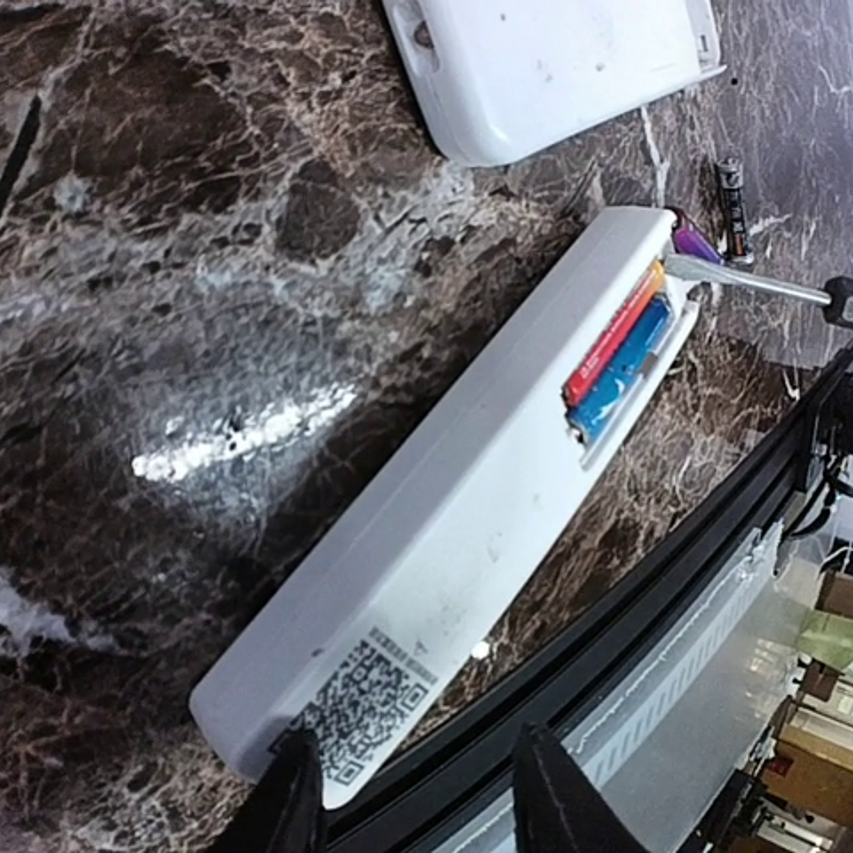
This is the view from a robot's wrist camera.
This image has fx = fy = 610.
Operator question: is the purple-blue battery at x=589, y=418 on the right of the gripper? Yes
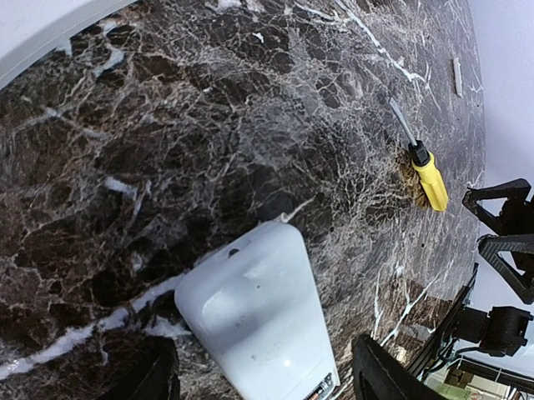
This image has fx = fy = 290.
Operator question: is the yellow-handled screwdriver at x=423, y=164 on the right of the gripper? Yes
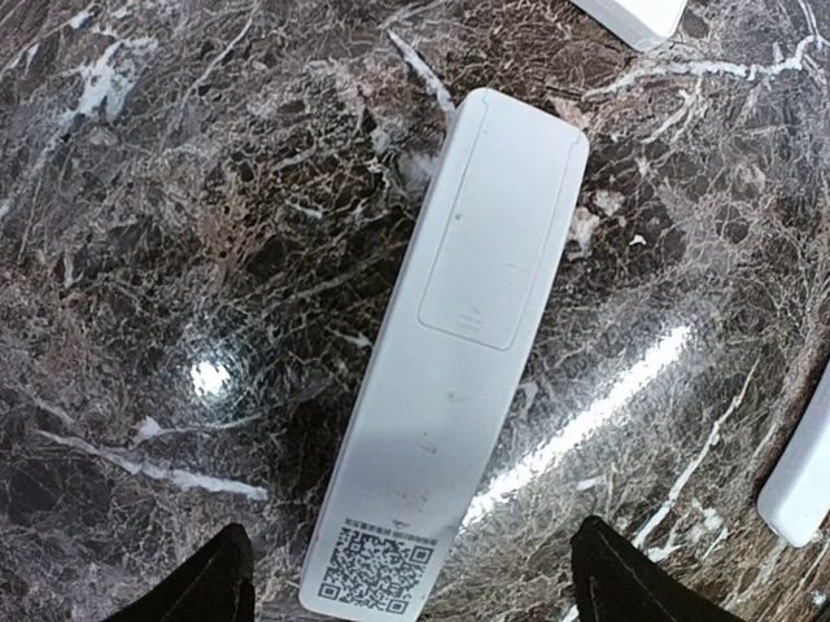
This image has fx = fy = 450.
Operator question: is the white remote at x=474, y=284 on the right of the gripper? Yes
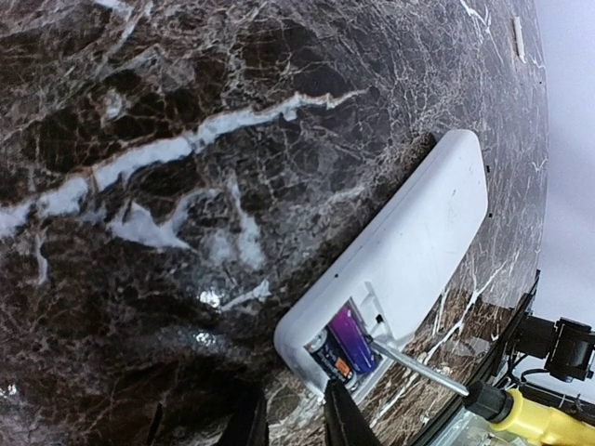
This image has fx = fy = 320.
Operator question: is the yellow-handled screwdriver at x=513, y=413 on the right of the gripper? Yes
